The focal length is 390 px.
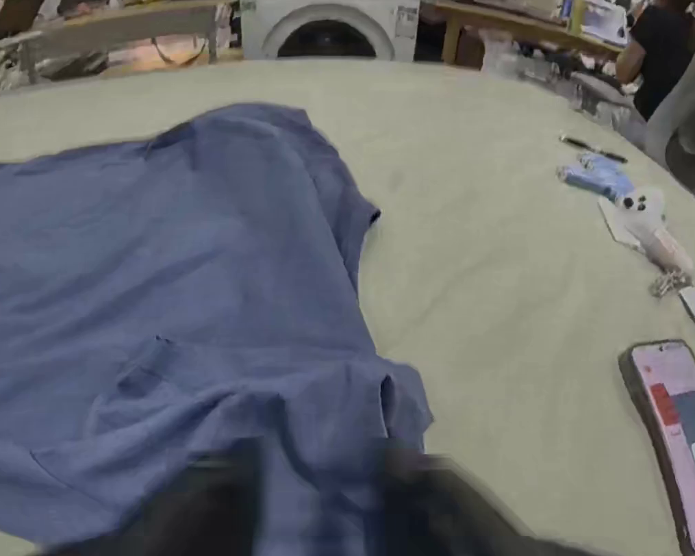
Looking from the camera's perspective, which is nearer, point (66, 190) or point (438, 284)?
point (438, 284)

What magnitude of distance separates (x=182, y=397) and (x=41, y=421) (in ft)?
0.295

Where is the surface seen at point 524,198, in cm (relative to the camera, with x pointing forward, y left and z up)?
(39.6, -19.5, 8.6)

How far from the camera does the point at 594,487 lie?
174mm

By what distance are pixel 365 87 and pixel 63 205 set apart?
0.558m

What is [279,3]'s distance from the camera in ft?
3.379

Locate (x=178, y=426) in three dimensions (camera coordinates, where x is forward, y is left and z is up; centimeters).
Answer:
(16.8, 8.1, -7.3)

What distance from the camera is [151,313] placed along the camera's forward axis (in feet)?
0.767

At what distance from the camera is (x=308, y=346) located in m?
0.227

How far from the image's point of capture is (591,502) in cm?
16.7

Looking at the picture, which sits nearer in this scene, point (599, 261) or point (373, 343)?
point (373, 343)

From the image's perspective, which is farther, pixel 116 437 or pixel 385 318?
pixel 385 318

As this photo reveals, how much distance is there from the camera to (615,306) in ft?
0.927

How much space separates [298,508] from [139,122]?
564mm

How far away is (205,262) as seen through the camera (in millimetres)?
272

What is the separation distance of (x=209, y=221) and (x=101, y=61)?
80.07 inches

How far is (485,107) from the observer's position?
65.2cm

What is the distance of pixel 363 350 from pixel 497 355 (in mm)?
91

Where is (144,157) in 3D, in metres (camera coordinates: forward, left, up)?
(0.385, 0.227, 0.137)

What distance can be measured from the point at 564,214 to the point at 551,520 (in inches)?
12.63

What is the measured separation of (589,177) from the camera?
0.452 meters

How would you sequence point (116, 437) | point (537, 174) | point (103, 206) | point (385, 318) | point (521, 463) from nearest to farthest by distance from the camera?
point (116, 437) < point (521, 463) < point (385, 318) < point (103, 206) < point (537, 174)

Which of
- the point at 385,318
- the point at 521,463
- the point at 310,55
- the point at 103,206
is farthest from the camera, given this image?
the point at 310,55
